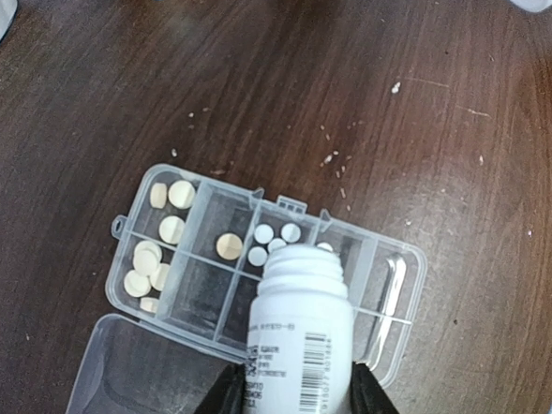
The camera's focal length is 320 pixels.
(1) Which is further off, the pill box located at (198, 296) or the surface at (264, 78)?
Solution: The more distant is the surface at (264, 78).
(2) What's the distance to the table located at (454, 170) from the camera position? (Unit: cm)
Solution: Approximately 15.2 centimeters.
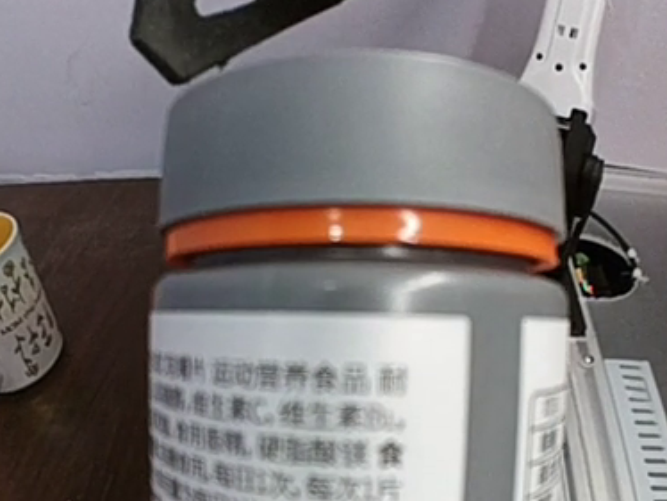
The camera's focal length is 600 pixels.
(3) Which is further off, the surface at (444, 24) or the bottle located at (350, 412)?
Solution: The more distant is the surface at (444, 24).
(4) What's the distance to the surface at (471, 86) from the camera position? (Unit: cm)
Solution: Approximately 5.6 centimeters.
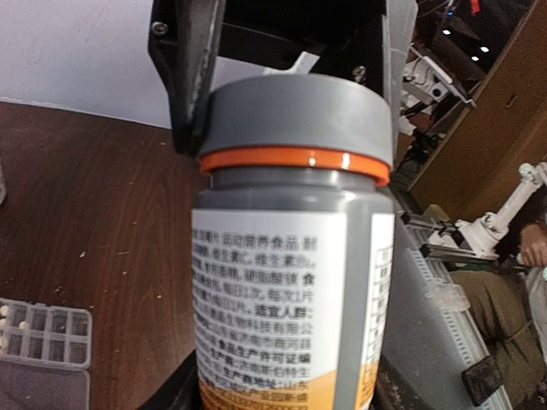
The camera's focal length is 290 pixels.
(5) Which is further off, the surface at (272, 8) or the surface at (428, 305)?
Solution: The more distant is the surface at (428, 305).
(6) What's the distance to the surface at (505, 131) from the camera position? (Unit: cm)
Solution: Approximately 193.5 centimeters.
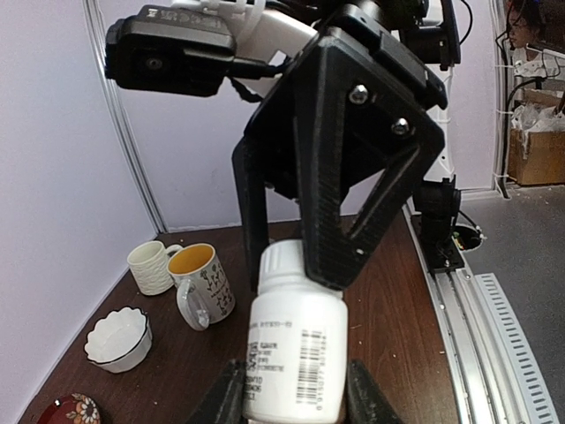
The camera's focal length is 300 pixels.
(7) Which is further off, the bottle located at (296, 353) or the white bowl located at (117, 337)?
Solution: The more distant is the white bowl.
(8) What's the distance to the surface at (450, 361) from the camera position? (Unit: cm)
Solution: Approximately 32.9 centimeters.
